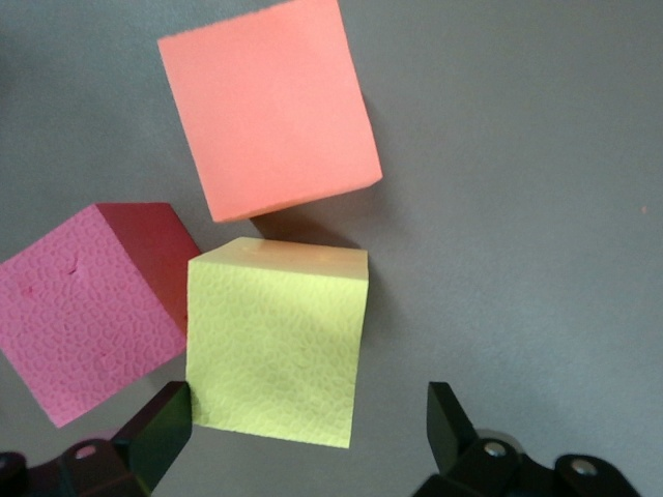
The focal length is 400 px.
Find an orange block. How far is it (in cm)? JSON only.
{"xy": [269, 103], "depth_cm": 13.0}
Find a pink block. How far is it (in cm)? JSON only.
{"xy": [88, 305], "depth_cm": 13.9}
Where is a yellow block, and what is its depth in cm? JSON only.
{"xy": [278, 342], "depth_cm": 13.4}
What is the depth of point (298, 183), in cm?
13.3
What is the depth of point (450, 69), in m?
0.185
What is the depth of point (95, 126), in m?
0.191
